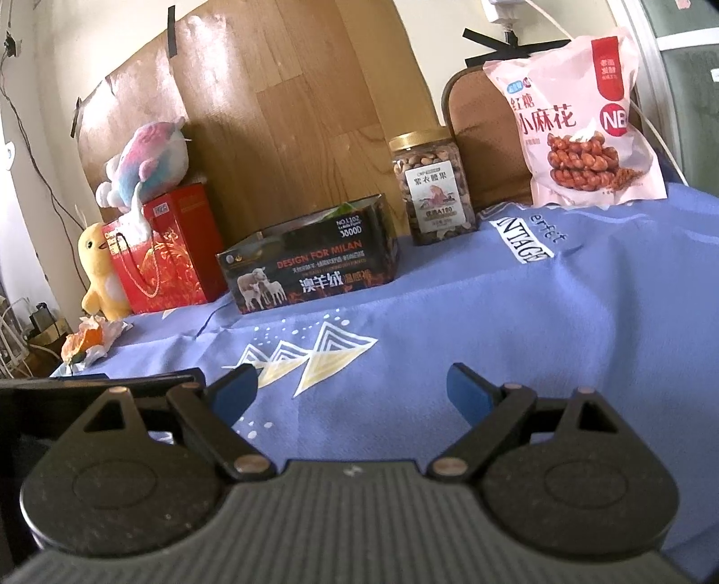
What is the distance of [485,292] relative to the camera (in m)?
0.263

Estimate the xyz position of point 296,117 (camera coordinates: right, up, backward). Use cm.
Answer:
(-9.3, 28.3, -49.1)

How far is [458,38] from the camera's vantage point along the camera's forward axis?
15.64 inches

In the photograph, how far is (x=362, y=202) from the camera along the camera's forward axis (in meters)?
0.436

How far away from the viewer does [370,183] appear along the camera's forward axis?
53.0cm

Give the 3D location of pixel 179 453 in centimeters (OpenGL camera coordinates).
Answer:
(-3.5, -3.3, -5.5)

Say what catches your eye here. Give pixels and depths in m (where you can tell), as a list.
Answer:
- pink snack bag [580, 121]: 0.308 m
- black open-top box [309, 267]: 0.368 m
- clear nut jar [432, 187]

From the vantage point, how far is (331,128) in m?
0.493

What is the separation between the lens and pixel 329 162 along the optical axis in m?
0.522

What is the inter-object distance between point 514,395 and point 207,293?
0.518 metres

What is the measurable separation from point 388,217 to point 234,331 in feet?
0.783

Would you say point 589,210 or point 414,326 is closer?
point 414,326

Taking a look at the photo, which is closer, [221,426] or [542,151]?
[221,426]

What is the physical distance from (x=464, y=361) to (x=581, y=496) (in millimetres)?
166

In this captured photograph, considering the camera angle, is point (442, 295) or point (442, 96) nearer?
point (442, 295)

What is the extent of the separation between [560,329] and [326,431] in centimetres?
16.3

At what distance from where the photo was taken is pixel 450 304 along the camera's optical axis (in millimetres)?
267

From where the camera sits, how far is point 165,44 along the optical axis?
1.455 feet
